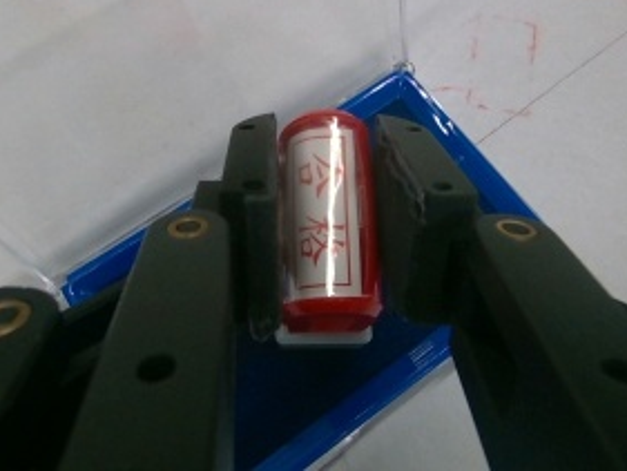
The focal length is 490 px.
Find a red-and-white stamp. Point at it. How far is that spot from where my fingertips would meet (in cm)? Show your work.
Where the fingertips would meet: at (313, 182), depth ≈ 10.8 cm
Red-and-white stamp: at (329, 226), depth ≈ 10.1 cm
Forward = object depth − fingertip depth = 10.1 − 10.8 = -0.7 cm
Right of the fingertips ≈ 0.3 cm
Down from the fingertips ≈ 0.9 cm
Straight-line distance = √(forward² + right² + down²) = √((-0.7)² + 0.3² + 0.9²) = 1.2 cm
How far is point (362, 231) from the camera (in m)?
0.10
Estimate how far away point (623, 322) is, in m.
0.06
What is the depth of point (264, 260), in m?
0.09
